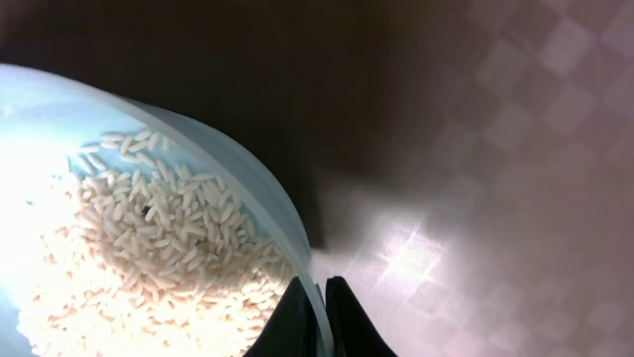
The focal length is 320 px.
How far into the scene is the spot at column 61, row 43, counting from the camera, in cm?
9.0

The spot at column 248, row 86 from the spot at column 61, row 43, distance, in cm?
5.4

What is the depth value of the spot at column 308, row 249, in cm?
10.5

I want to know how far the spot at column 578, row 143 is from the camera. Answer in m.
0.096

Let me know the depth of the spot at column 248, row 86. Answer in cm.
9.3

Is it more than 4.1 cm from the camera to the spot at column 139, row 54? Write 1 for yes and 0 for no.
1

